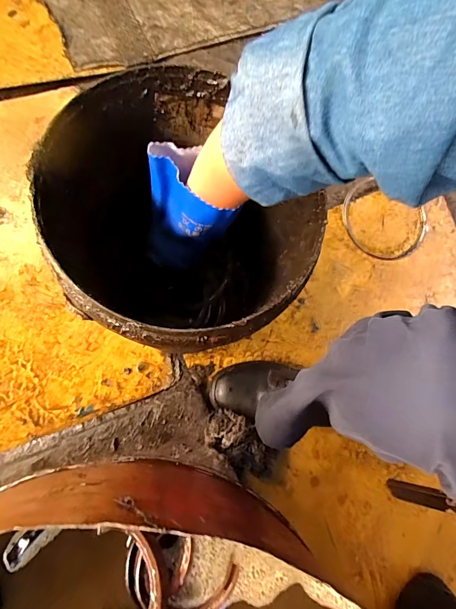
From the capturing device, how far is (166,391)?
2.027 feet

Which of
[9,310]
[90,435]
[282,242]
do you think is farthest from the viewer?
[9,310]

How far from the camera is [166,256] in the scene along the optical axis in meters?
0.473

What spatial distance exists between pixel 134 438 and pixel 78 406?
11.3 centimetres

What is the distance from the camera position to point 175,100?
1.399 feet

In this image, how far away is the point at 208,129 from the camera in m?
0.466

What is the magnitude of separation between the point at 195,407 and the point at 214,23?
80.7cm

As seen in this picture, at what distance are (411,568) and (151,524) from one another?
2.019 feet

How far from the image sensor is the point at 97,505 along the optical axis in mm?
261

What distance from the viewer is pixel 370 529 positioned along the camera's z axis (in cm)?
61.7

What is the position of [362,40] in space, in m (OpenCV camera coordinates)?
(0.067, -0.132, 0.179)

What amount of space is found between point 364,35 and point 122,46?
77.3 centimetres

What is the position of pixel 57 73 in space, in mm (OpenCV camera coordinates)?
(-351, -476, 739)

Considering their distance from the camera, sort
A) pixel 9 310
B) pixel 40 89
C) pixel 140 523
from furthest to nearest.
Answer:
pixel 40 89 → pixel 9 310 → pixel 140 523

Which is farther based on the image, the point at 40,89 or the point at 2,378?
the point at 40,89

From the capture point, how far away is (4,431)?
58.2 cm

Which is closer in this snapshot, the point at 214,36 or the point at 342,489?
the point at 342,489

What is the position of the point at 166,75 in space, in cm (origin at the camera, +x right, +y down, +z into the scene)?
(-6.8, -25.3, 39.5)

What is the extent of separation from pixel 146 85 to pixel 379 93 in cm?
31.1

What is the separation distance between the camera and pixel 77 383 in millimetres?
611

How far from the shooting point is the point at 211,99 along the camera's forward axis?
423mm

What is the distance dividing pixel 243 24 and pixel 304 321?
66.6cm

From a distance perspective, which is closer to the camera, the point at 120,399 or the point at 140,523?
the point at 140,523
